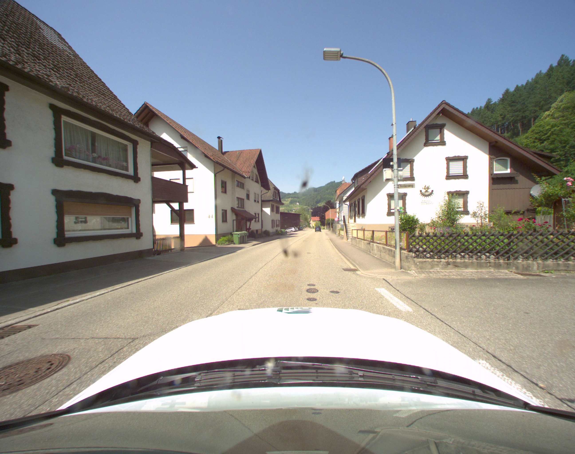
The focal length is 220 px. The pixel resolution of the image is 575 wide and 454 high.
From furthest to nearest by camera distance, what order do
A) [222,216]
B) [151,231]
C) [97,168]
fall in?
[222,216] → [151,231] → [97,168]

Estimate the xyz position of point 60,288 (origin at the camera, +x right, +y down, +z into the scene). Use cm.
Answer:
(-594, 159, 553)

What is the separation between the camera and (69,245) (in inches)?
285

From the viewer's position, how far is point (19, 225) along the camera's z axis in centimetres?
605

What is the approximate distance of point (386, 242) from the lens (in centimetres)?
910

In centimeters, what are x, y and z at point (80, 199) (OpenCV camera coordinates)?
(-742, -90, 755)

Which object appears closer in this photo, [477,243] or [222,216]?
[477,243]

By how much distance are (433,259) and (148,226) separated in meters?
12.1

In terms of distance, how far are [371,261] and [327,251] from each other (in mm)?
5117

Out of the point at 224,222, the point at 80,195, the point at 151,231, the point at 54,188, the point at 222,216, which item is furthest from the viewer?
the point at 222,216

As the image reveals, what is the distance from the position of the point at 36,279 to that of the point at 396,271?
427 inches

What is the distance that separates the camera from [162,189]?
11.4 metres

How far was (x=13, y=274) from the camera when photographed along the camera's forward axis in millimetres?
5932

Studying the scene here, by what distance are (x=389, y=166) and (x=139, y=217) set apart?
10889 mm

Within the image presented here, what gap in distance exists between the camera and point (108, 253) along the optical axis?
8559 millimetres

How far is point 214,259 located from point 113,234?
4.17m

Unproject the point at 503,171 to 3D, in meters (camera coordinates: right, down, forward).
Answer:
(14.80, -3.78, 15.05)

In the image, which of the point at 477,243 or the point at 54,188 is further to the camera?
the point at 54,188

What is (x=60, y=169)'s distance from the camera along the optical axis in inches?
276

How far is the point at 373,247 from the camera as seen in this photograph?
10793 millimetres

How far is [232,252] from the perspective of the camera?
14.1 metres

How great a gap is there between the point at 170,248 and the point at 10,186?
6753mm

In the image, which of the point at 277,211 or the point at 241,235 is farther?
the point at 277,211
